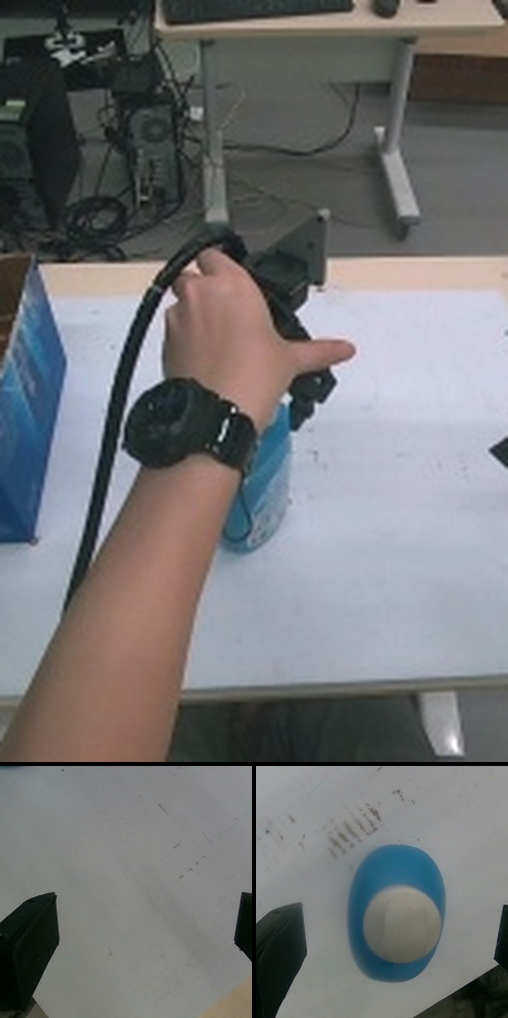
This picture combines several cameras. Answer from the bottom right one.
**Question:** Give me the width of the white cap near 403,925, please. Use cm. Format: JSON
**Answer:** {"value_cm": 3}

